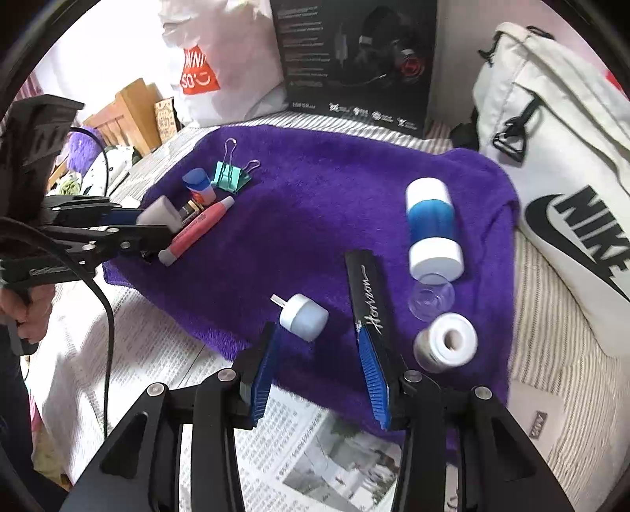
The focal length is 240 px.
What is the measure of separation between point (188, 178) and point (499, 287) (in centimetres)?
27.5

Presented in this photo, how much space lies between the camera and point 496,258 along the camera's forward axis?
140mm

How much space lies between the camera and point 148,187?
28.2 centimetres

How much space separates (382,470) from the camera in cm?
10.5

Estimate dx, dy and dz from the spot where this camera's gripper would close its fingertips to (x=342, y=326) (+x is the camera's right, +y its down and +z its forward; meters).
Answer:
(0.013, 0.001, 0.022)

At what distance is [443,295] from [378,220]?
0.259 feet

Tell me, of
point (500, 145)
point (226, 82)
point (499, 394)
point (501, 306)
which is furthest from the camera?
point (226, 82)

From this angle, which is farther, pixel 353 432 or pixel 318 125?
pixel 318 125

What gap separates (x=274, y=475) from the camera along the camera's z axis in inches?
4.26

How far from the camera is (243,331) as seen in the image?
155mm

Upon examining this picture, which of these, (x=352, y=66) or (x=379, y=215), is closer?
(x=379, y=215)

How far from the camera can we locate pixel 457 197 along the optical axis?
0.598 ft

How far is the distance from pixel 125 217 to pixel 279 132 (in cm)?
17.6

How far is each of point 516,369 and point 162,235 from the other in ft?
0.91

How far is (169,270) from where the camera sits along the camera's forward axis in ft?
0.62

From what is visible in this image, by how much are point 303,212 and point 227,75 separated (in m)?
0.25

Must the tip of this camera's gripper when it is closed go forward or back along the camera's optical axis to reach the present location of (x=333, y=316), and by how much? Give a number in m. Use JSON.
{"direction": "forward", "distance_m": 0.027}

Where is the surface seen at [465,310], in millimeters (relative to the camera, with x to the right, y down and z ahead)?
(101, 30, 145)

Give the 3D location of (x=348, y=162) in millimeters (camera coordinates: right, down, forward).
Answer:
(27, -103, 219)

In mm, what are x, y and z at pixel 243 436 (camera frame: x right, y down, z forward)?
(-49, 108, 123)

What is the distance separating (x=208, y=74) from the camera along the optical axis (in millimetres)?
225

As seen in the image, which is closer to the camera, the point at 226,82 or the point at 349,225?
the point at 349,225

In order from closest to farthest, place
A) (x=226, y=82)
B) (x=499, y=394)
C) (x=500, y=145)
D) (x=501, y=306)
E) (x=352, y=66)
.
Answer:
(x=499, y=394), (x=501, y=306), (x=500, y=145), (x=352, y=66), (x=226, y=82)

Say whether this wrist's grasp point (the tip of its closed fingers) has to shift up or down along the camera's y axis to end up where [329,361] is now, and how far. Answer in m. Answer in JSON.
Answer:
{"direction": "down", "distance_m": 0.020}

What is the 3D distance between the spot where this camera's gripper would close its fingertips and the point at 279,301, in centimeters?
3.6

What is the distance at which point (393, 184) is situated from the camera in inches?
8.12

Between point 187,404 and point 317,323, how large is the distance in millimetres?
85
